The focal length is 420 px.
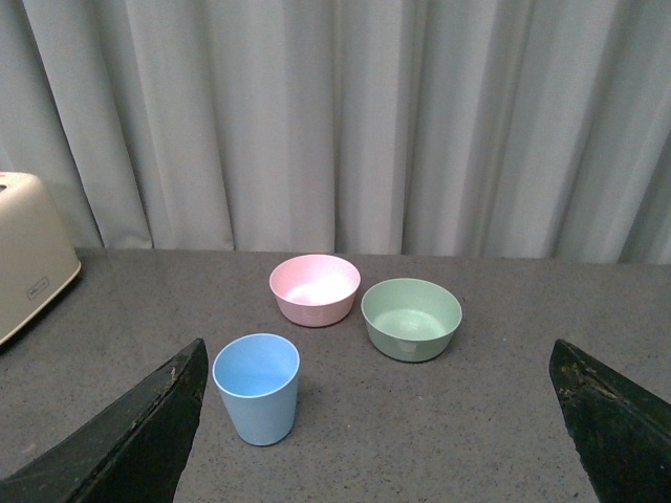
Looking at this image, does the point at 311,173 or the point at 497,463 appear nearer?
the point at 497,463

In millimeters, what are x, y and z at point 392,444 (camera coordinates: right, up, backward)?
(53, -178, -392)

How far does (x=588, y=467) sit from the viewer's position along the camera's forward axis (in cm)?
8.7

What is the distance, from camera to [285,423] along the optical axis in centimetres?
38.5

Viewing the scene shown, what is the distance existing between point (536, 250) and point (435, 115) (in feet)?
0.94

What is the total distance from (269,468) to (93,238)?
0.54 m

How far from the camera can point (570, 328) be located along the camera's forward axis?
1.763ft

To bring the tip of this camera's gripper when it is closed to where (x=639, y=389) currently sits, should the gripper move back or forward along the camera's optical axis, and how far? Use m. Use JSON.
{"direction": "back", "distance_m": 0.020}

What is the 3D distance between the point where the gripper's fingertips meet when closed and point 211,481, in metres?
0.34

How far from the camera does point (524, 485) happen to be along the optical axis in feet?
1.17

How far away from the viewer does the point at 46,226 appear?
55.8 cm

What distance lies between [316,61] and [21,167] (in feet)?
1.55

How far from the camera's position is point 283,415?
1.225ft

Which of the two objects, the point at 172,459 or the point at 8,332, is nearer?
the point at 172,459

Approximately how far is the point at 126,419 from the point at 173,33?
57.6cm

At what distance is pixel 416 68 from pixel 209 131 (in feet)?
1.01

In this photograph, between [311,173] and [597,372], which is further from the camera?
[311,173]

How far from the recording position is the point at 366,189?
65.3cm

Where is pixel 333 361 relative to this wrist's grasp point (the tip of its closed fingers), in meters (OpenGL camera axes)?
(-0.010, -0.099, -0.387)

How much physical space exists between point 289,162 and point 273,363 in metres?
0.32

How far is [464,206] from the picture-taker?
2.181 ft

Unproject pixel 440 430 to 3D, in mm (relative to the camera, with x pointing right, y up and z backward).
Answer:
(102, -169, -405)

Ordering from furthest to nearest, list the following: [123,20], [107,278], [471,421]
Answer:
[107,278]
[123,20]
[471,421]

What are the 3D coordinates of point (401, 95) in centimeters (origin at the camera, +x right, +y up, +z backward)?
(8.8, 21.9, -56.7)

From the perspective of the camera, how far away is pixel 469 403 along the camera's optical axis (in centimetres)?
43.3

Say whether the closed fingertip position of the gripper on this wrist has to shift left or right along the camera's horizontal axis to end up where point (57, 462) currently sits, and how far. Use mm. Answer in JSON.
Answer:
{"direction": "left", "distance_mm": 50}

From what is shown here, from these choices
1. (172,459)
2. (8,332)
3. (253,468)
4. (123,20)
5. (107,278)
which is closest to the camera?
(172,459)
